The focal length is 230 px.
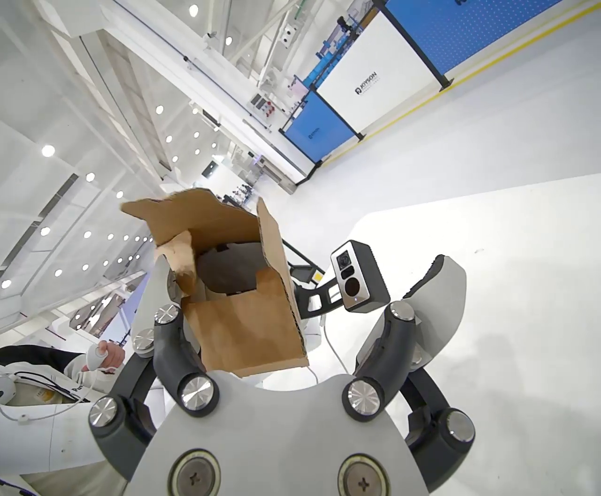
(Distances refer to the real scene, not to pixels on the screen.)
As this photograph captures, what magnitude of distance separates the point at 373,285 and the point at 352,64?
11.653 ft

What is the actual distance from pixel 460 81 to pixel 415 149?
3.059 ft

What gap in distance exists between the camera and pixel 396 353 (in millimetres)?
70

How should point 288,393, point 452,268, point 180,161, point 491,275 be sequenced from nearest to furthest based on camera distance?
point 288,393
point 452,268
point 491,275
point 180,161

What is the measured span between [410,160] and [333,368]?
2.240 meters

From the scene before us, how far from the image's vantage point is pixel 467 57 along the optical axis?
1.964 metres

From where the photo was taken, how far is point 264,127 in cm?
390.4

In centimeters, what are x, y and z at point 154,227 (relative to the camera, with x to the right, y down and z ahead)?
(-7.4, -0.6, 12.7)

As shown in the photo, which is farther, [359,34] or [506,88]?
[359,34]

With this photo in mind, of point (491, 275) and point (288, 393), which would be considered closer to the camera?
point (288, 393)

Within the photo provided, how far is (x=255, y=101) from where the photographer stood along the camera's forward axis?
371.2cm

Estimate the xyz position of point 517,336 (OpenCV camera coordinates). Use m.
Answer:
(0.281, 0.118, 0.243)

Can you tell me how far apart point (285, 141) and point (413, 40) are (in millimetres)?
2442

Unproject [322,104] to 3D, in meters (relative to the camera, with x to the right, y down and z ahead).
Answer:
(0.584, -2.131, 3.532)

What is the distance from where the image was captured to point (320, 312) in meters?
0.261

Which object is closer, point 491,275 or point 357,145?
point 491,275

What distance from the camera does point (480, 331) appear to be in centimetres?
28.1

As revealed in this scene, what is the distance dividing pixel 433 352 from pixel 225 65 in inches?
175.73

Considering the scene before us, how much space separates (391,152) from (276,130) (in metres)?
2.255

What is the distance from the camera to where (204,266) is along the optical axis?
0.160 m

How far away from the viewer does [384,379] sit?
6.3 cm

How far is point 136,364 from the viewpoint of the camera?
0.262ft

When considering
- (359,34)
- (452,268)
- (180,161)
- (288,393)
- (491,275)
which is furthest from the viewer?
(180,161)
